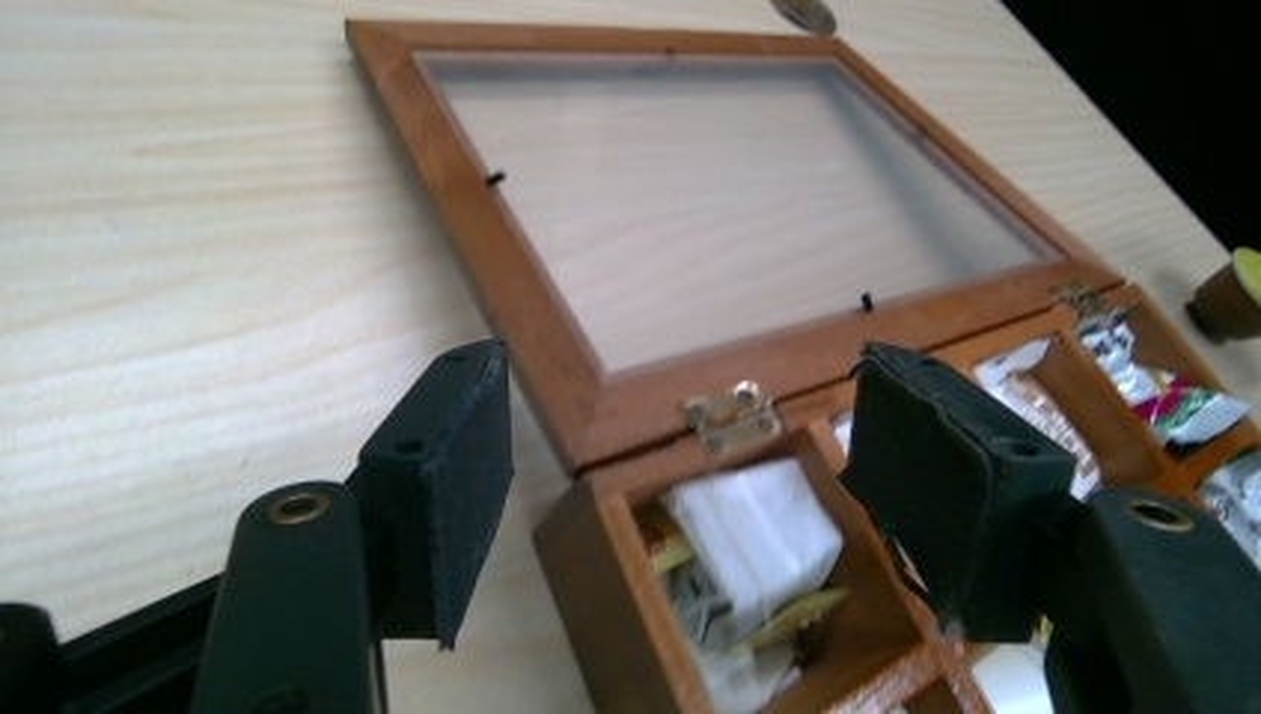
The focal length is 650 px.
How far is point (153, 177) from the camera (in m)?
0.189
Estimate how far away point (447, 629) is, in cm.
7.3
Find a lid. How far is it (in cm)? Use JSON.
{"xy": [724, 215], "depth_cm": 27.1}
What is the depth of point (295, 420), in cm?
17.0
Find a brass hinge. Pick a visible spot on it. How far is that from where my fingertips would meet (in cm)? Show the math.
Where the fingertips would meet: pixel (685, 400), depth: about 11.4 cm
Brass hinge: pixel (733, 417), depth: about 15.8 cm
Forward = object depth - fingertip depth = 15.8 - 11.4 = 4.4 cm
Right of the fingertips: about 1.5 cm
Down from the fingertips: about 0.7 cm
Distance = sqrt(forward^2 + right^2 + down^2) = sqrt(4.4^2 + 1.5^2 + 0.7^2) = 4.7 cm
